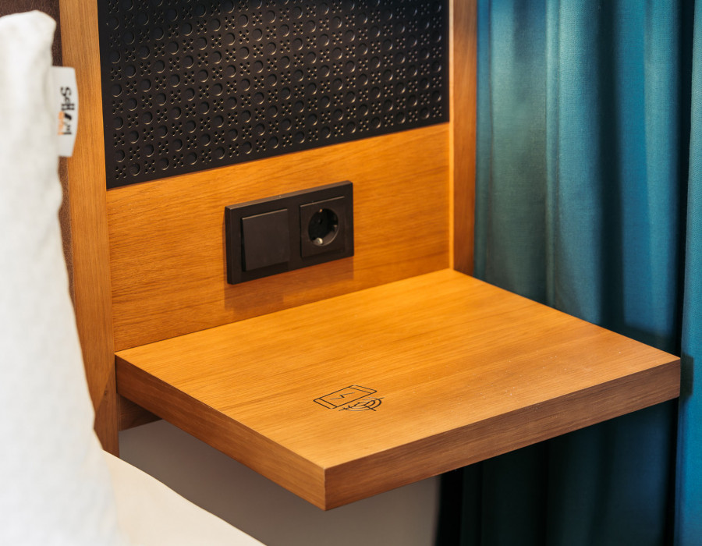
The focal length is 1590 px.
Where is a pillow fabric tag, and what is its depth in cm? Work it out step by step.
Position in the image: (65, 108)
Edge pixels: (64, 66), (68, 157)
Span in the image = sqrt((68 - 64)^2 + (157 - 66)^2) = 91 px
True span: about 7.0 cm
Distance = focal length * true span / span in the image = 1590 * 7.0 / 91 = 122.3 cm
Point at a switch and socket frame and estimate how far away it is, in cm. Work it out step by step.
Position in the image: (288, 231)
Edge pixels: (226, 253), (352, 210)
Span in the image = sqrt((352 - 226)^2 + (253 - 210)^2) = 133 px
True span: about 14.4 cm
Distance = focal length * true span / span in the image = 1590 * 14.4 / 133 = 172.2 cm
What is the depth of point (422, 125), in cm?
181.6
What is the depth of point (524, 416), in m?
1.493
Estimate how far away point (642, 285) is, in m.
1.672
